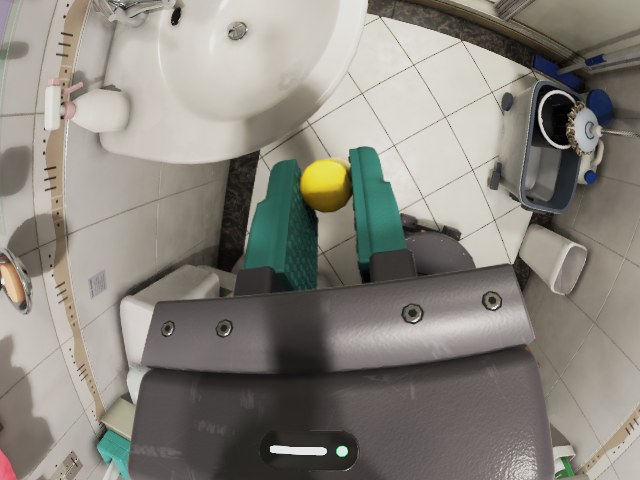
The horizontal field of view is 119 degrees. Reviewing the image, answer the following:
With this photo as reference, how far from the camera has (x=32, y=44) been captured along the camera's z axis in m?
0.266

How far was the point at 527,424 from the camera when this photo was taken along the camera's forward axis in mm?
40

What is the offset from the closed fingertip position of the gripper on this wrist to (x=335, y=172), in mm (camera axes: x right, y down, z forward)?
(1, -3, -19)

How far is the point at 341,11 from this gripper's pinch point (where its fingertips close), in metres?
0.423

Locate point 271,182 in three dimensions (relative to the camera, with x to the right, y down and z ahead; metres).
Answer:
(-0.018, -0.021, 0.110)

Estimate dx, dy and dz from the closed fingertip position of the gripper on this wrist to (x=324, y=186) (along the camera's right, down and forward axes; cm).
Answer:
(-0.3, 0.2, -1.7)

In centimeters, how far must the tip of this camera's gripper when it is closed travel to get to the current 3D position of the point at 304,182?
2.0

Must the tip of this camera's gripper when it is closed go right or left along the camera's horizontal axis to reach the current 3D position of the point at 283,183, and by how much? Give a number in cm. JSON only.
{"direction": "left", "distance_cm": 1.8}

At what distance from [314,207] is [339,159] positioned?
31 mm

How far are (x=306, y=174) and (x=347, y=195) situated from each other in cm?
1.7

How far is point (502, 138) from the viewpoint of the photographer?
1.076 metres

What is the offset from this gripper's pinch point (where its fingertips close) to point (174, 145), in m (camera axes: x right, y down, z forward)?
(-0.265, -0.147, 0.363)

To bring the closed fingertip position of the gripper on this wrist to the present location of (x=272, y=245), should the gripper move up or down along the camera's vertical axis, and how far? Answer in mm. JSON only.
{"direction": "down", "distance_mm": 24}

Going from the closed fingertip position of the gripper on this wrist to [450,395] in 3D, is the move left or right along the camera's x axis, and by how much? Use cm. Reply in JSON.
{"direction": "right", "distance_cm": 1.9}

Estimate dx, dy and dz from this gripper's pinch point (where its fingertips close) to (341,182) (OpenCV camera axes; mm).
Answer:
(3, 1, -18)

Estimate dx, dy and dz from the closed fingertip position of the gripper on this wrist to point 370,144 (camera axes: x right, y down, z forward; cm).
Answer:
(19.8, -36.2, 106.2)

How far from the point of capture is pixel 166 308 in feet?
0.252

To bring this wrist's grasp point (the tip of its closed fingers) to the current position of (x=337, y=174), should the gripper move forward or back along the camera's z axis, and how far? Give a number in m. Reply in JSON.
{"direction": "back", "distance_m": 0.019}

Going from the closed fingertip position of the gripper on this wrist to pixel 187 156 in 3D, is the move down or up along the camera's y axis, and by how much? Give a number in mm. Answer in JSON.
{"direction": "up", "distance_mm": 125}

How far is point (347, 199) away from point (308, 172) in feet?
0.057
